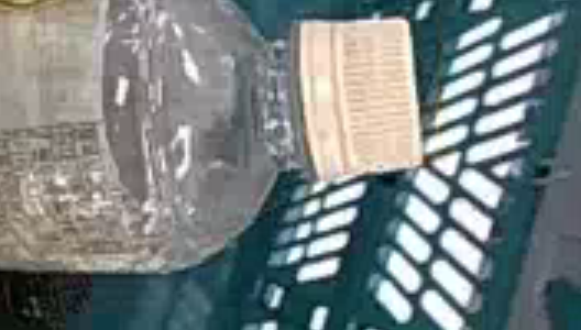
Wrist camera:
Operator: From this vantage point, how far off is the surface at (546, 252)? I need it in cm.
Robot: Roughly 25.1 centimeters from the viewpoint.
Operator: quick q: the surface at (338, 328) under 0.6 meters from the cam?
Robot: yes
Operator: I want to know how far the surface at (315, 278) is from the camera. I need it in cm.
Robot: That's 37.6 centimeters.
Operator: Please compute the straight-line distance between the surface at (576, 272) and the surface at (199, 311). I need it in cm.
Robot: Straight line: 23.2 centimeters.
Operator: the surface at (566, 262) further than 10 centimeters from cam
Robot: yes
